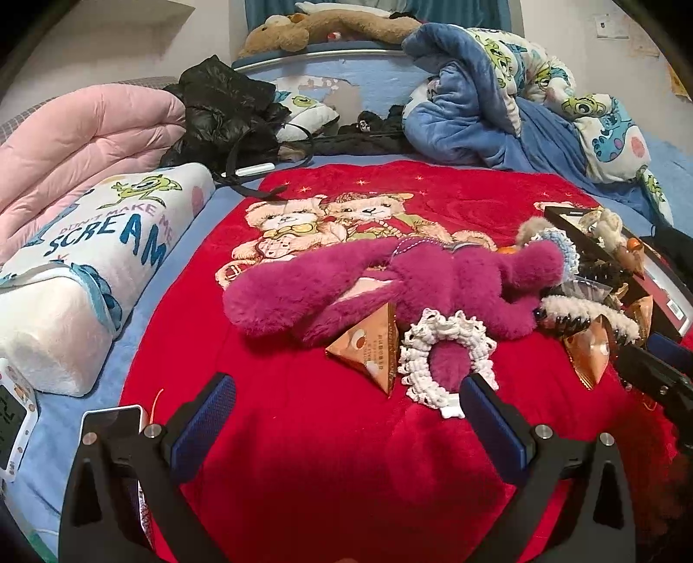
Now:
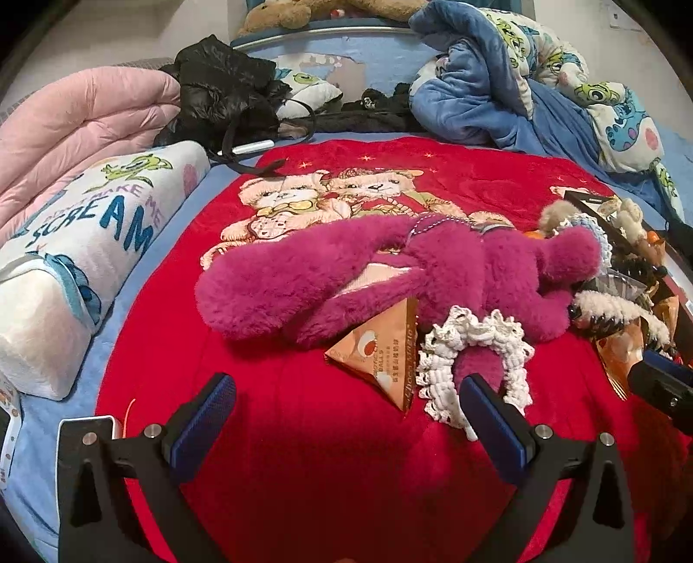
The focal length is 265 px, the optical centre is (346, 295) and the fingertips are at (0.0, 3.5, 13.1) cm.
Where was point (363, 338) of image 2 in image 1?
[355, 335]
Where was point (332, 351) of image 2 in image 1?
[331, 346]
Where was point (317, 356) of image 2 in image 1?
[319, 351]
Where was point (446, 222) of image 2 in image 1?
[422, 243]
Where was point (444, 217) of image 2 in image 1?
[421, 239]
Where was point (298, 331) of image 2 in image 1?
[304, 331]
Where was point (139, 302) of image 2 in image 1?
[159, 312]
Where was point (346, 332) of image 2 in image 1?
[342, 332]
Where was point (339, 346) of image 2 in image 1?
[336, 342]
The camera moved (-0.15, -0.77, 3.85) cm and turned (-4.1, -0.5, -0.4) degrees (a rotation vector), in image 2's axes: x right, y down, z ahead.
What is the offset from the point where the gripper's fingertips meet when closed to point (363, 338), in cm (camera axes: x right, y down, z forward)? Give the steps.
Match in image 1: (355, 335)
Lens distortion: small
Without the rotation = (355, 335) rotated by (4.1, 0.5, 0.4) degrees = (357, 316)
Parallax in y = 316 - 338 = -22 px
Pixels from centre = 316 - 295 = 21 px
Depth = (focal length · move down - pixels from centre · move ahead) / parallax = (265 · (-0.77) - 21 · 3.85) / (-22) = (-204.05 - 80.85) / (-22) = -284.9 / (-22) = 12.9 cm
Right of the camera = (x - centre x) · depth / focal length = (363 - 346) · 12.9 / 265 = 0.8 cm
Down from the camera = (y - centre y) · depth / focal length = (338 - 295) · 12.9 / 265 = 2.1 cm
From the fingertips = (right, down, depth) - fingertips = (0.8, 2.1, 12.9) - (0.0, 3.5, 13.1) = (0.8, -1.4, -0.2) cm
Between the fingers? maybe
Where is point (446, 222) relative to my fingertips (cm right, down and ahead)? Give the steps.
Match in image 1: (422, 243)
Lens distortion: too large to triangulate
Depth by eye ≈ 14.4 cm
Right of the camera ≈ 5.8 cm
Down from the camera ≈ -4.3 cm
From the fingertips = (right, down, depth) - fingertips = (5.8, -4.3, 14.4) - (0.0, 3.5, 13.1) = (5.8, -7.8, 1.3) cm
Between the fingers? no
